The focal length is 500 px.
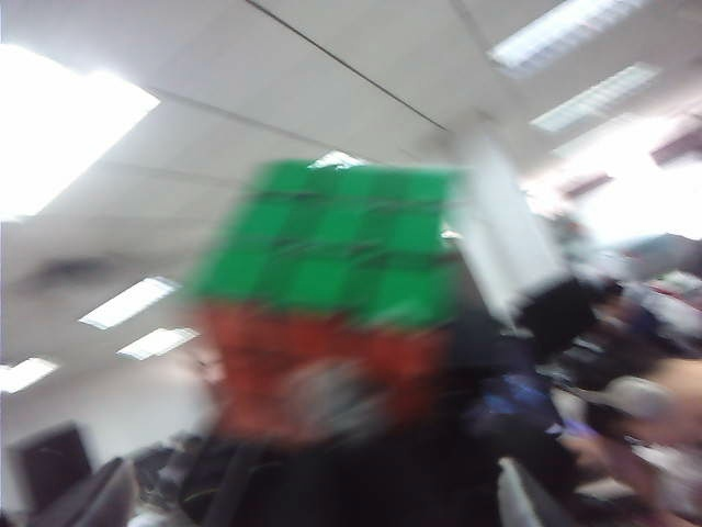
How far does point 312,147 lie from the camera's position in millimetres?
3552

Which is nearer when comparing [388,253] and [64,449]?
[388,253]

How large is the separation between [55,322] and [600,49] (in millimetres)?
5457

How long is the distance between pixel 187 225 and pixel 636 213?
16.692 ft

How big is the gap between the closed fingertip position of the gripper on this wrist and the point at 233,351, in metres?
0.036

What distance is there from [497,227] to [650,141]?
3007mm

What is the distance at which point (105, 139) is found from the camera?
241.7 centimetres

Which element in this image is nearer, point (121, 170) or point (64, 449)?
point (121, 170)

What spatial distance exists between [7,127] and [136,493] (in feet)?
8.246

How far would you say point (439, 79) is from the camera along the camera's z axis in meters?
3.294

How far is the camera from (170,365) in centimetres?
626.0

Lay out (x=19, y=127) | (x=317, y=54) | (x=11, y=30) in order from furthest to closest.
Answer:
(x=317, y=54) → (x=19, y=127) → (x=11, y=30)

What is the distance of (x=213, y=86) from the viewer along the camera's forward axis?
2.424m

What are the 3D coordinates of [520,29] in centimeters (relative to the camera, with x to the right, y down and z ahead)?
(97.6, -143.8, 305.5)

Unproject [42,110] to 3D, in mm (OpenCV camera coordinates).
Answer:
(-1305, -633, 2048)

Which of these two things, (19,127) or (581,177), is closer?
(19,127)

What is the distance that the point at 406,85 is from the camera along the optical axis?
3.201 m

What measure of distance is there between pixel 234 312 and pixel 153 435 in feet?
21.023

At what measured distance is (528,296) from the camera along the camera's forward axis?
2.679 metres

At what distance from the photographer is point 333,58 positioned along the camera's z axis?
8.485 ft

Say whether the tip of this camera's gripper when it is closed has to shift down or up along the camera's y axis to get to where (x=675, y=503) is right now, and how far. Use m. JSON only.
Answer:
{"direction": "down", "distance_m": 0.487}

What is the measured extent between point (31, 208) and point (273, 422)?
3150 millimetres

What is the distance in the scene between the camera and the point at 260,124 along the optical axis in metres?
2.951

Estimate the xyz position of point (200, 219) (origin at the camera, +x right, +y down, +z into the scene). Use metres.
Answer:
(-1.284, -0.367, 3.997)

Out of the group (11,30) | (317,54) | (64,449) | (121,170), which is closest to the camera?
(11,30)

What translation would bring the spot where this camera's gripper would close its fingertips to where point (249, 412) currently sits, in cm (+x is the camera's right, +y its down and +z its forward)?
(-2.0, 0.1, 3.5)

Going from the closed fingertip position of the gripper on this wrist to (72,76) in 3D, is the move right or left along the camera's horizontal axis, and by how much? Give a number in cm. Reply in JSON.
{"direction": "left", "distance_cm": 110.6}
